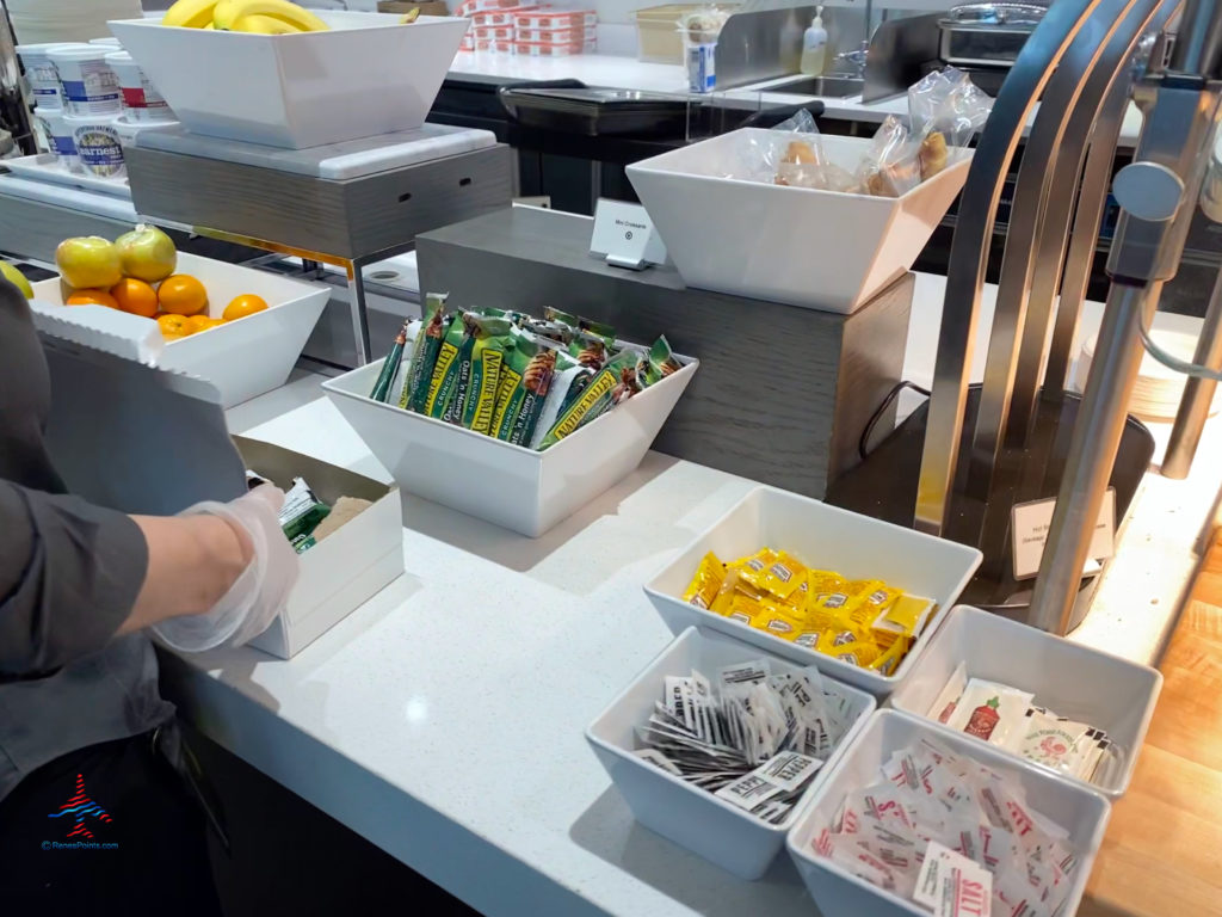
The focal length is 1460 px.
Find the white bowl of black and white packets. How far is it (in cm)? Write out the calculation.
Position in the image: (696, 801)
Opposite edges: (624, 691), (791, 825)
Span in the image = √((791 − 624)² + (825 − 691)²) = 214 px
True span ≈ 15.4 cm
Depth = focal length × true span / span in the image = 1460 × 15.4 / 214 = 105.1 cm
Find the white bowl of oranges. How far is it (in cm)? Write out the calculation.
Position in the image: (193, 307)
Opposite edges: (56, 256), (303, 346)
Span in the image = √((303 − 56)² + (346 − 256)²) = 263 px
True span ≈ 29.6 cm
Depth = focal length × true span / span in the image = 1460 × 29.6 / 263 = 164.3 cm
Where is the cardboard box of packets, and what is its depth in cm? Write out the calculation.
Position in the image: (337, 552)
Opposite edges: (326, 463), (332, 625)
Span in the image = √((332 − 326)² + (625 − 463)²) = 162 px
True span ≈ 14.0 cm
Depth = focal length × true span / span in the image = 1460 × 14.0 / 162 = 126.2 cm
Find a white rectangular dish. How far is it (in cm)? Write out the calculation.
Position in the image: (506, 463)
Opposite edges: (370, 449), (642, 456)
Span in the image = √((642 − 370)² + (456 − 449)²) = 272 px
True span ≈ 25.6 cm
Depth = focal length × true span / span in the image = 1460 × 25.6 / 272 = 137.4 cm
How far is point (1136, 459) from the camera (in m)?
1.448
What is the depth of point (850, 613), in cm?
118.7
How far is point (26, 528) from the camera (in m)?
0.961
